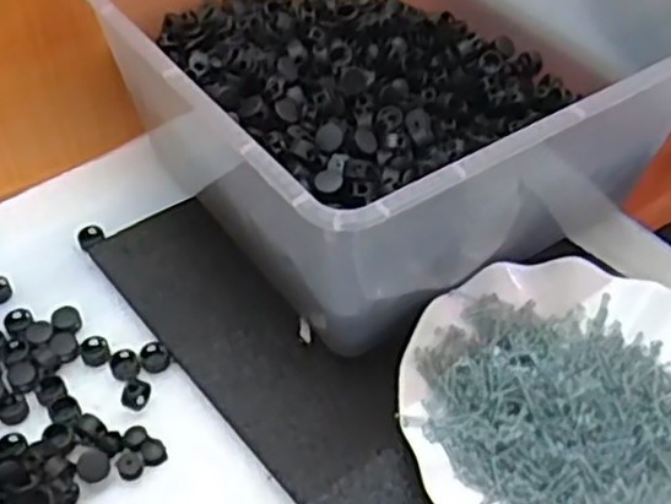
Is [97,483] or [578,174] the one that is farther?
[578,174]

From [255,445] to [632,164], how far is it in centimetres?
31.3

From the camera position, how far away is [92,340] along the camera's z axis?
19.80 inches

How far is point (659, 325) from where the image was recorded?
0.484 metres

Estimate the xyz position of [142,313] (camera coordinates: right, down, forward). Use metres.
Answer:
(-0.119, 0.038, 0.519)

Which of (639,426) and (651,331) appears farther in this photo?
(651,331)

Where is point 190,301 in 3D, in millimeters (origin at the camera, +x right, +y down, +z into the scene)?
(-90, 30, 522)

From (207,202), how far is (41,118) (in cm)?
13.6

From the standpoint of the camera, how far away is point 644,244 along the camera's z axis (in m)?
0.577

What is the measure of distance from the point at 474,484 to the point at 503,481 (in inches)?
0.57

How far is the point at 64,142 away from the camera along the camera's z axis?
2.001 ft

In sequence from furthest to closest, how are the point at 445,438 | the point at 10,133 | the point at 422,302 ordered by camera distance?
the point at 10,133
the point at 422,302
the point at 445,438

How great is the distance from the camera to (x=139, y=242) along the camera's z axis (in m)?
0.556

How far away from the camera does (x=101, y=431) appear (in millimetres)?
455

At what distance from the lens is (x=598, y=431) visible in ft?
1.425

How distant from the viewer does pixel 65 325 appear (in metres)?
0.509

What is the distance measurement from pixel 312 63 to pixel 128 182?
0.509ft

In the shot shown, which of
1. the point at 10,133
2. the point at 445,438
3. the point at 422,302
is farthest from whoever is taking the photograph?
the point at 10,133

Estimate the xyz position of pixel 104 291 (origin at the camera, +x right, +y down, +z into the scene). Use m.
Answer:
(-0.146, 0.025, 0.531)

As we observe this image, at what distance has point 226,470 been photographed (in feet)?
1.482

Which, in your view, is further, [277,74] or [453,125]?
[453,125]

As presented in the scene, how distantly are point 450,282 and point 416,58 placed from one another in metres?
0.202

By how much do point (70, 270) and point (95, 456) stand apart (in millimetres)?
146
